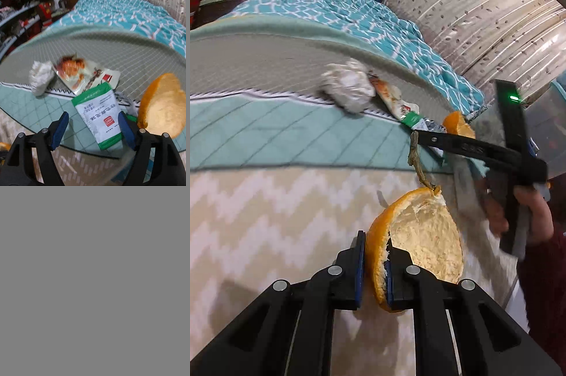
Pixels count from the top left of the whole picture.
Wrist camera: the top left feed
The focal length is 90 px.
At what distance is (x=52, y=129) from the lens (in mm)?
78

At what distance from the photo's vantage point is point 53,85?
0.550 ft

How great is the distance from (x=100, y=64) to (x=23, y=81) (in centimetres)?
21.2

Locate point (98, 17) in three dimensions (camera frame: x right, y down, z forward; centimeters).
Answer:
(3.4, -50.5, 43.2)

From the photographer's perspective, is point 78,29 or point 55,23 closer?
point 78,29

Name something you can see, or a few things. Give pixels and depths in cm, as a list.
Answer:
- teal mat [26,105]: 15.1 cm
- grey mat [122,54]: 19.2 cm
- crumpled white paper ball [41,77]: 14.0 cm

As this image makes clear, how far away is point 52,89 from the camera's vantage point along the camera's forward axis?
0.534 feet

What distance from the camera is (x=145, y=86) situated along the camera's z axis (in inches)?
5.72

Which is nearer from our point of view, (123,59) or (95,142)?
(95,142)

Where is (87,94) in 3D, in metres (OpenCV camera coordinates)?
(-0.009, 0.003, 0.139)

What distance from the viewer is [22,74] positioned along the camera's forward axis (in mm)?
208

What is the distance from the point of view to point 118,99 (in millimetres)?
140

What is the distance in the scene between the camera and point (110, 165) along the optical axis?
0.301 feet

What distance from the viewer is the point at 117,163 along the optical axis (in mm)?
92

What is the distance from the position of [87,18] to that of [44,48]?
0.417 metres

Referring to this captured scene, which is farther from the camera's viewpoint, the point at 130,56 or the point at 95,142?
the point at 130,56

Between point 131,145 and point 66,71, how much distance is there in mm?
156

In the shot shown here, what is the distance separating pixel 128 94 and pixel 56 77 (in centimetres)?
14.8
